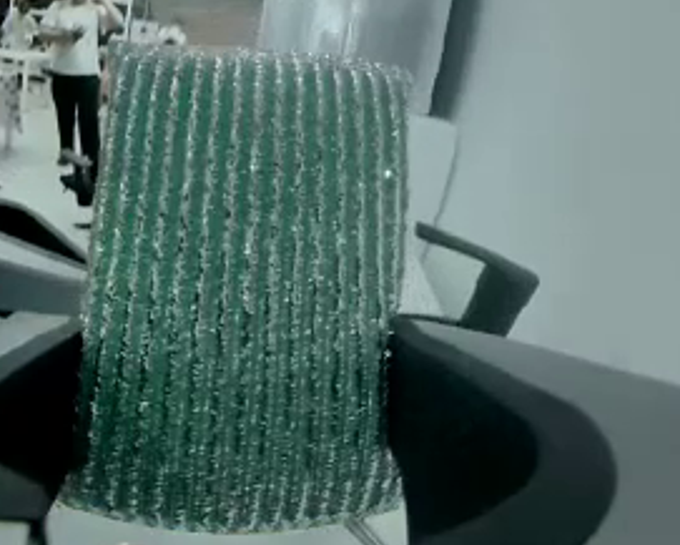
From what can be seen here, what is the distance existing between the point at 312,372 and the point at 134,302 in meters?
0.05

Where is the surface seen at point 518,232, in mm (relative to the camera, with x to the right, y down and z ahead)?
(219, -39, 474)

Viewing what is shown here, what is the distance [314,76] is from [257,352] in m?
0.08

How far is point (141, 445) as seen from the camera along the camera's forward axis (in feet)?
0.30

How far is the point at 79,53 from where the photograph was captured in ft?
6.49

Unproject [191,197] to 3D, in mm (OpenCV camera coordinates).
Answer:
(-38, -18, 92)

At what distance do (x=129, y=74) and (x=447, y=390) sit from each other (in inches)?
4.55

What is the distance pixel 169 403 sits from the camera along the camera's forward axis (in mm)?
93

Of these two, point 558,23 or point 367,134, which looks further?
point 558,23

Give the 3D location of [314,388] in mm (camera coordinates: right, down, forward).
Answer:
(-6, 30, 104)

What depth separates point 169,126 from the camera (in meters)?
0.09

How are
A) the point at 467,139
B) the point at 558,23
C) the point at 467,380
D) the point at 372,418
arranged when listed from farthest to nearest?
1. the point at 467,139
2. the point at 558,23
3. the point at 372,418
4. the point at 467,380

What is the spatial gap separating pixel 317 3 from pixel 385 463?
2.392 ft

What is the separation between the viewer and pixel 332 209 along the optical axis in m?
0.10

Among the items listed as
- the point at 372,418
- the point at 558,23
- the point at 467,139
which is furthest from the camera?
the point at 467,139

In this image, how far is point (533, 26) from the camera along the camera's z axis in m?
0.45

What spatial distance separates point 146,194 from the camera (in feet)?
0.29

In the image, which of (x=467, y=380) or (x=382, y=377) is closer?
(x=467, y=380)

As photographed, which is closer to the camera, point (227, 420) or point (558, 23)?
point (227, 420)

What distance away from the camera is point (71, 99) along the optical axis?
2.13m

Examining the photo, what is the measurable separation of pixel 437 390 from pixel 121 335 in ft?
0.26

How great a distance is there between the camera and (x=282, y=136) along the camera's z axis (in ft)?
0.32

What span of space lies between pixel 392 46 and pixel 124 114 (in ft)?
2.25
